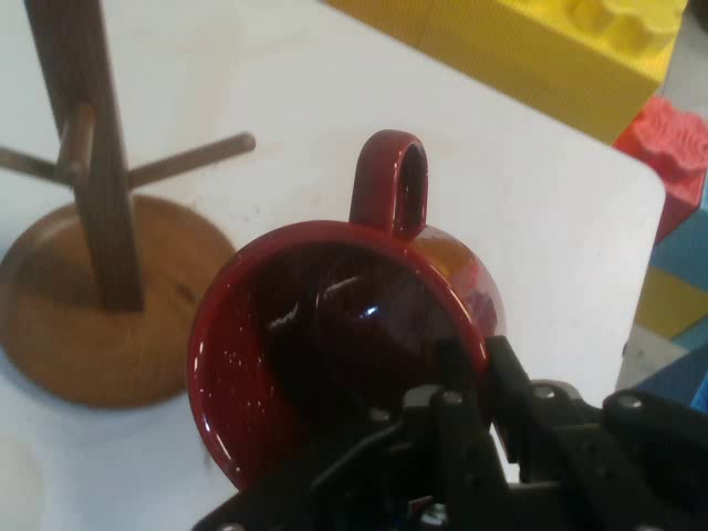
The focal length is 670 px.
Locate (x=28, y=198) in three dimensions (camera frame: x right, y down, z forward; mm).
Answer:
(-215, -43, 444)

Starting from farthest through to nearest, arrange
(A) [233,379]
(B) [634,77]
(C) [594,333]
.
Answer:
(B) [634,77], (C) [594,333], (A) [233,379]

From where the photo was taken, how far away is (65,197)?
1.480ft

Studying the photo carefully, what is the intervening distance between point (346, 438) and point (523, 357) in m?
0.35

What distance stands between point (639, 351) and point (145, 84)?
0.90m

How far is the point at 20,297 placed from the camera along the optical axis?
39.7cm

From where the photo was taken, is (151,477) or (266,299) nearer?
(266,299)

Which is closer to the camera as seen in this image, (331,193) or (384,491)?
(384,491)

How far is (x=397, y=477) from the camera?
0.446 ft

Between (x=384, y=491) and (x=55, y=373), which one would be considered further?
(x=55, y=373)

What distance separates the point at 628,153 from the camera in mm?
896

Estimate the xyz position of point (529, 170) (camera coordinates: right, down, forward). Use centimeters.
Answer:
(14.2, -7.6, 54.7)

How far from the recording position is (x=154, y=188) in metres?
0.47

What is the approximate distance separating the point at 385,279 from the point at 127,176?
0.13 meters

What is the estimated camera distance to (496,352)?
0.17 m

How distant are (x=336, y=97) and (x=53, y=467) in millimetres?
337

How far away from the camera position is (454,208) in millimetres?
512

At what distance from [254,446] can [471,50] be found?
73.5 centimetres

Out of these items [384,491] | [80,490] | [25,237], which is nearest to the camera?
[384,491]

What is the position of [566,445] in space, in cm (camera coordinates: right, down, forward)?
(3.5, 3.0, 11.2)

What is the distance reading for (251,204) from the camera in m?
0.48

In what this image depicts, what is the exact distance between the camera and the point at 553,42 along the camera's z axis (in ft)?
2.57

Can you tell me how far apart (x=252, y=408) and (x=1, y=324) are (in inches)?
9.58
